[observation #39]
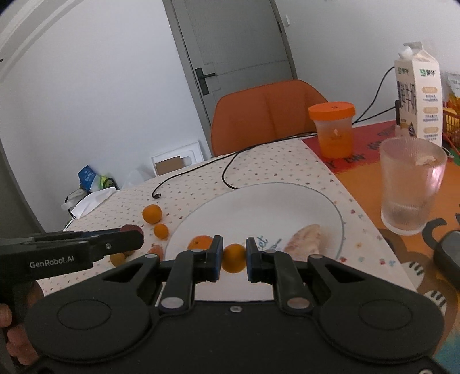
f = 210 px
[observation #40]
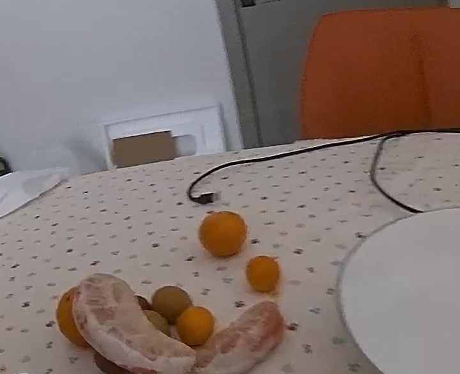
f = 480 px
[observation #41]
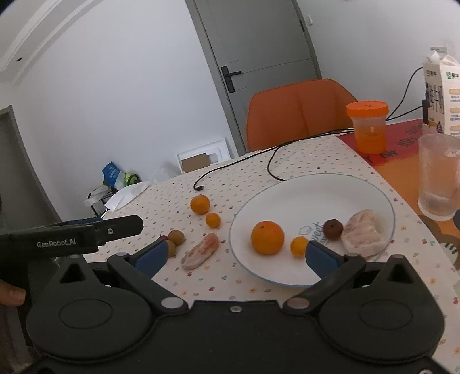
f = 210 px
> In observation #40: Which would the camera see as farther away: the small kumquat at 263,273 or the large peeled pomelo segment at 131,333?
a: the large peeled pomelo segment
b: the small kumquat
b
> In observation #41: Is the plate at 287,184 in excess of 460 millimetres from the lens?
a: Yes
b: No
b
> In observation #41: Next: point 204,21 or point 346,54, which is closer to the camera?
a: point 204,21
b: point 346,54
b
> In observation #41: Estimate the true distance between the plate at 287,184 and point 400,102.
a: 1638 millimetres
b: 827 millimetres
b
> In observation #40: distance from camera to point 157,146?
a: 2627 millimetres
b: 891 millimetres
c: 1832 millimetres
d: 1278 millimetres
c
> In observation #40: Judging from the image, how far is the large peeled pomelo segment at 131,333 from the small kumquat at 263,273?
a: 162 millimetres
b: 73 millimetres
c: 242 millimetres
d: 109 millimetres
d
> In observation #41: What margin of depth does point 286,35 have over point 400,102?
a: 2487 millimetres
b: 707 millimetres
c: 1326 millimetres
b
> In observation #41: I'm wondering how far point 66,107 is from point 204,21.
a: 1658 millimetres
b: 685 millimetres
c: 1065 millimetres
a
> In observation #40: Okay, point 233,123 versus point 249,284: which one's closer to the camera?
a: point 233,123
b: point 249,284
b
